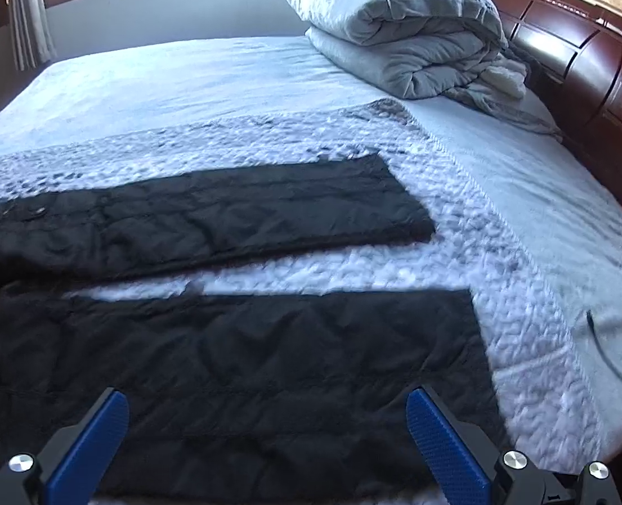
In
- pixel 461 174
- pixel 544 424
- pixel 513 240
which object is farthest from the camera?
pixel 461 174

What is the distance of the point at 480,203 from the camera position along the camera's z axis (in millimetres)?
568

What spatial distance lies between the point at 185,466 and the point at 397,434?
0.193 metres

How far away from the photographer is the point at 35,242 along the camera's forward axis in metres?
0.362

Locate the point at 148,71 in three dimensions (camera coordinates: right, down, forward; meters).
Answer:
(-0.554, -0.671, 1.016)

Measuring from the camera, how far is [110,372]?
279 mm

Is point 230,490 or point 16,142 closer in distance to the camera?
point 230,490

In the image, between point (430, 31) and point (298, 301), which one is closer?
point (298, 301)

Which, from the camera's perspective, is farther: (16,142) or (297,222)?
(16,142)

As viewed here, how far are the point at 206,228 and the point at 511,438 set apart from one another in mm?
446

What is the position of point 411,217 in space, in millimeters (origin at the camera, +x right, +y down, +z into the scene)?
(147, -53, 486)

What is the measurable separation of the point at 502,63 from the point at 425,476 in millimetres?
1287

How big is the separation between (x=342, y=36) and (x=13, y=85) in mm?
2206

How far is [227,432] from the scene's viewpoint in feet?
0.868

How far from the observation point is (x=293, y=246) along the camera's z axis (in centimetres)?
42.7

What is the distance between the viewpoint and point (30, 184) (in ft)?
1.688

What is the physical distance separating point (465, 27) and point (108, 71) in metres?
1.301

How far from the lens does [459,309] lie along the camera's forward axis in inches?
15.22

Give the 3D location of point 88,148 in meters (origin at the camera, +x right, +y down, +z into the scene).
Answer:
(-0.486, -0.249, 0.632)

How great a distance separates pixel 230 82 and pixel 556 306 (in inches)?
39.24

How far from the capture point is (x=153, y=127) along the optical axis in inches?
28.09

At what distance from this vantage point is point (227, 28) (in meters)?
1.805

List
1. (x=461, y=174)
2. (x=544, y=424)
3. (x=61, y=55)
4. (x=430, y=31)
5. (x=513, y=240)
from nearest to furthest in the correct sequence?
(x=544, y=424) < (x=513, y=240) < (x=461, y=174) < (x=430, y=31) < (x=61, y=55)
